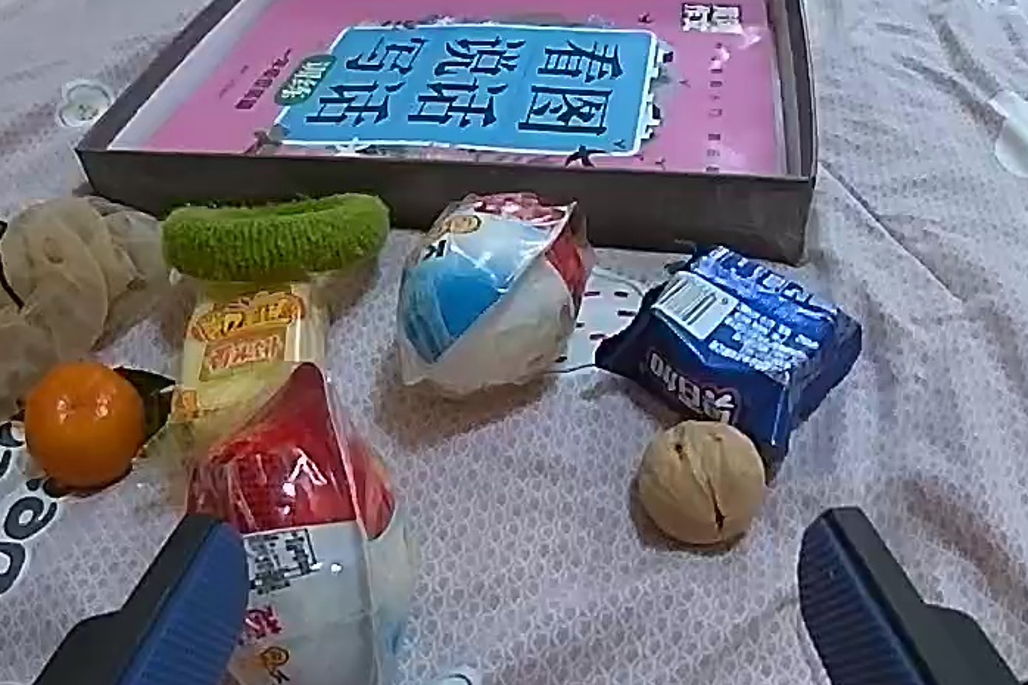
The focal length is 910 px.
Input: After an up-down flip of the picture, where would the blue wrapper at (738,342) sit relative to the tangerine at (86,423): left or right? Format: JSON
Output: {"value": "right"}
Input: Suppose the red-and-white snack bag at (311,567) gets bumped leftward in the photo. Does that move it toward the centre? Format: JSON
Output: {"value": "no"}
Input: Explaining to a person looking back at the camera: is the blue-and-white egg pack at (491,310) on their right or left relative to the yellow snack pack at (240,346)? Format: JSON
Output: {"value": "left"}
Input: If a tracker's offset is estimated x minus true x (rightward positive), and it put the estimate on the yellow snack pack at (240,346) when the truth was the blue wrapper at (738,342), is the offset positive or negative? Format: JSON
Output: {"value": "negative"}
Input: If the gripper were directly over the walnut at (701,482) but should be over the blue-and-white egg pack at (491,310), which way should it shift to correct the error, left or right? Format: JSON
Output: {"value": "left"}
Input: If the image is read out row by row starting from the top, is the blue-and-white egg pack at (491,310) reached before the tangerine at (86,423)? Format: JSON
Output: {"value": "yes"}
